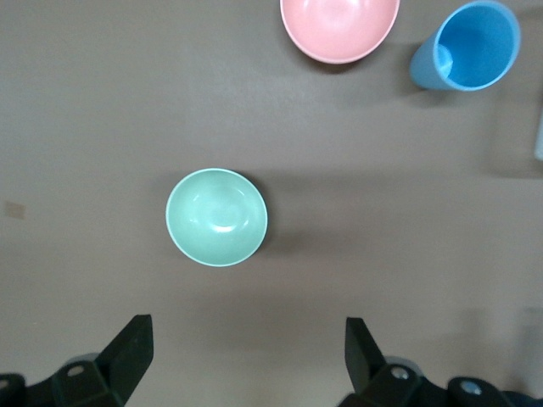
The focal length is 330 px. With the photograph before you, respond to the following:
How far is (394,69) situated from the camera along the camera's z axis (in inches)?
17.03

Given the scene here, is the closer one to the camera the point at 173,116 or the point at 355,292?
the point at 173,116

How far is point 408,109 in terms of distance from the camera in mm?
443

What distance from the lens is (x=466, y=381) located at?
98 millimetres

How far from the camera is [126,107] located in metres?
0.455

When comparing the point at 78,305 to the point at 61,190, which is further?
the point at 78,305

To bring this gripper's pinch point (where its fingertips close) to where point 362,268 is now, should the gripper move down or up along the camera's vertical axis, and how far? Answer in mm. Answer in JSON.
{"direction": "down", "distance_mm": 37}

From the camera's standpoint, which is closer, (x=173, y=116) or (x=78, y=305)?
(x=173, y=116)

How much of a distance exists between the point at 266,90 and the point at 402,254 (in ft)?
1.016

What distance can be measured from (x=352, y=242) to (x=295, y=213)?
0.313ft

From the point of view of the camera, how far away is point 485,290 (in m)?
0.498

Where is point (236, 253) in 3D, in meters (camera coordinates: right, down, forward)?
(-0.052, 0.068, 0.462)

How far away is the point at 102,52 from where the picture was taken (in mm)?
439

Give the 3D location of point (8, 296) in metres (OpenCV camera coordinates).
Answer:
(-0.431, 0.149, 0.528)

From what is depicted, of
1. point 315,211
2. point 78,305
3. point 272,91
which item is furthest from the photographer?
point 78,305

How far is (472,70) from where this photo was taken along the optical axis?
0.385m

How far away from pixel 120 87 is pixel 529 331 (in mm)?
715

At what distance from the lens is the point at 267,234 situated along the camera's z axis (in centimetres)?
49.2

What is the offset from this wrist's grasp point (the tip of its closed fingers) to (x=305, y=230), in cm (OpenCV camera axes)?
(5.8, -2.2, 32.4)

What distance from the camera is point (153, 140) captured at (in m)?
0.465

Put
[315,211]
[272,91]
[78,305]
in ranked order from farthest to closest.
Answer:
[78,305] > [315,211] > [272,91]

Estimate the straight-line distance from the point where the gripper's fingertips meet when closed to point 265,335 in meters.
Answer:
0.395

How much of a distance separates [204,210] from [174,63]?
0.206m

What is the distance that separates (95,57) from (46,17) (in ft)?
0.254

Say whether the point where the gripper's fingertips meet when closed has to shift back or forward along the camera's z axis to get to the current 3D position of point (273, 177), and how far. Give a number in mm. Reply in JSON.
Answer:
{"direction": "forward", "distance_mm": 308}

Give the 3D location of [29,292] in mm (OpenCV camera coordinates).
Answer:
(-395, 141, 525)

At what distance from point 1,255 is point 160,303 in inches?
10.27
